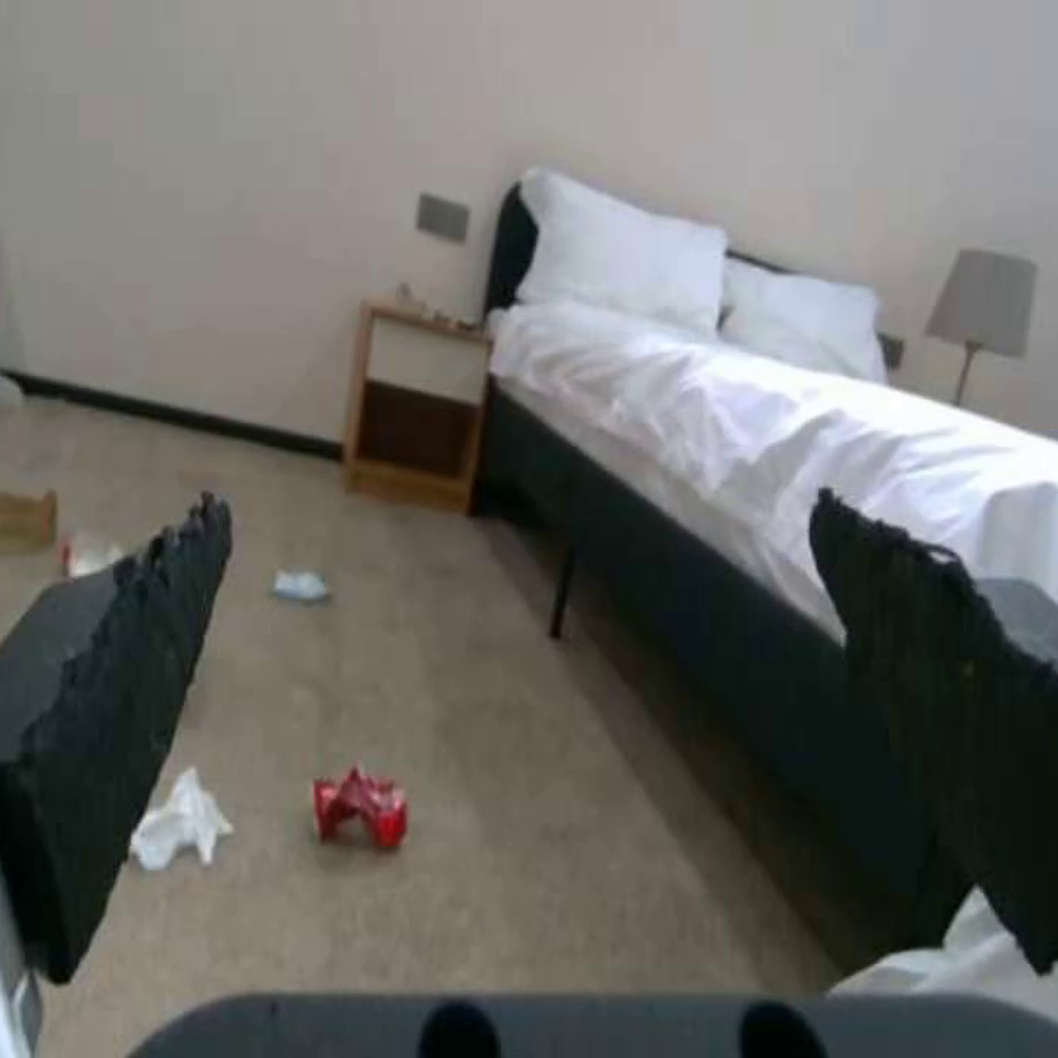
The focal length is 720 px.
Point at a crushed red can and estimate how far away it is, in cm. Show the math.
Position in the image: (371, 798)
Edges: (313, 799), (408, 814)
Apparent size = sqrt((408 - 313)^2 + (814 - 799)^2) = 96 px
Physical size: about 12.2 cm
Depth = focal length * physical size / apparent size = 720 * 12.2 / 96 = 91.5 cm
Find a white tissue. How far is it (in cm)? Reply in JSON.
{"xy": [188, 820], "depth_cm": 86.0}
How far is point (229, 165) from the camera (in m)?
2.257
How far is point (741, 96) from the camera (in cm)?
255.3
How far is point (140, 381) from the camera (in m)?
2.318
